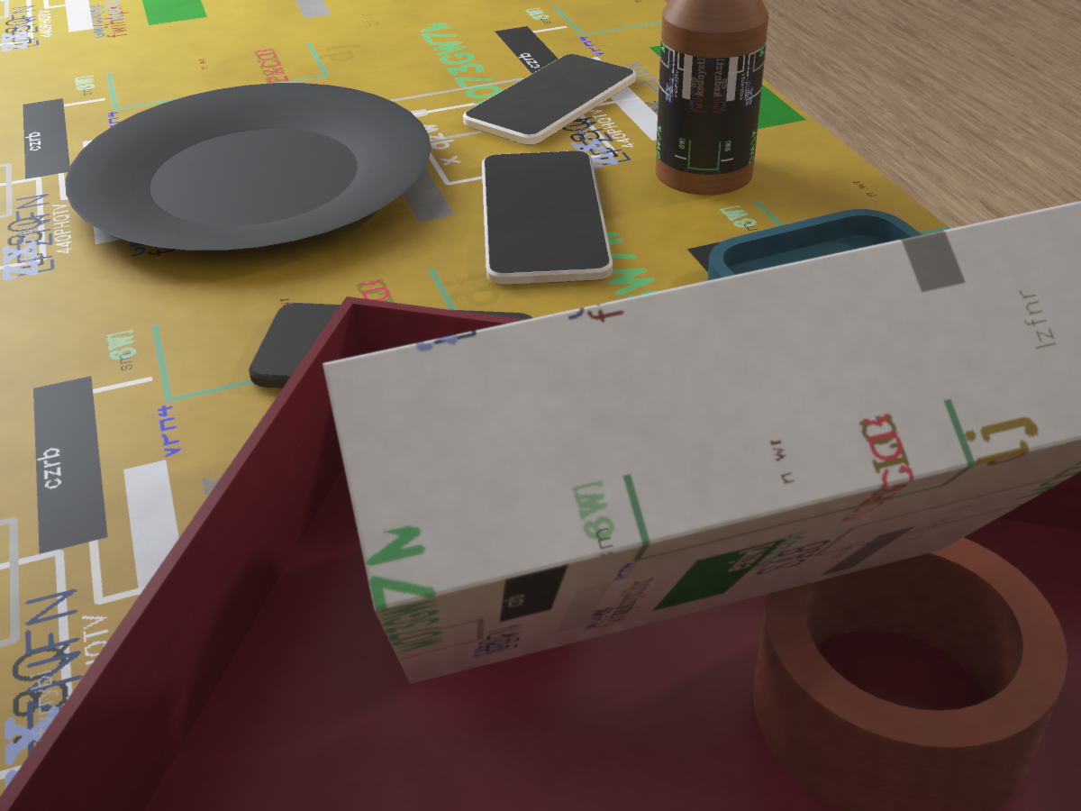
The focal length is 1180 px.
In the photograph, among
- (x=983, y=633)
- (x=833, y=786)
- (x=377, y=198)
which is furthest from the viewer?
(x=377, y=198)

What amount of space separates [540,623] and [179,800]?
169mm

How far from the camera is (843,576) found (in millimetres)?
461

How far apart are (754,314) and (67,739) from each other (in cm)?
25.1

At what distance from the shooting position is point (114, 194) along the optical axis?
2.546ft

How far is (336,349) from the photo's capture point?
54.3 centimetres

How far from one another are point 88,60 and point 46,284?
1.149ft

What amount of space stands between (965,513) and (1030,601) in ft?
0.293

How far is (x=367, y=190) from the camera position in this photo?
773 mm

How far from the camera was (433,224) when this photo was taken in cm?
75.8

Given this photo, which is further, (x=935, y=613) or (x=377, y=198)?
(x=377, y=198)

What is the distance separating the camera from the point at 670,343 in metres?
0.295

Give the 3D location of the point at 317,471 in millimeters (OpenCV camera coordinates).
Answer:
(-102, 30, 542)

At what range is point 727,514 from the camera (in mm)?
282

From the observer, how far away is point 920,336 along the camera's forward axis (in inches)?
11.79

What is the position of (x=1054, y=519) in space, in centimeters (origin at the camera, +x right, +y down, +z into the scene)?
(22.9, 5.1, 52.8)

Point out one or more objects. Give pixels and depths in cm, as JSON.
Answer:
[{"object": "phone", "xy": [543, 219], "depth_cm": 74.4}, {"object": "box", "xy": [710, 439], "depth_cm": 28.7}]

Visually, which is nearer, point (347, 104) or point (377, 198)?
point (377, 198)
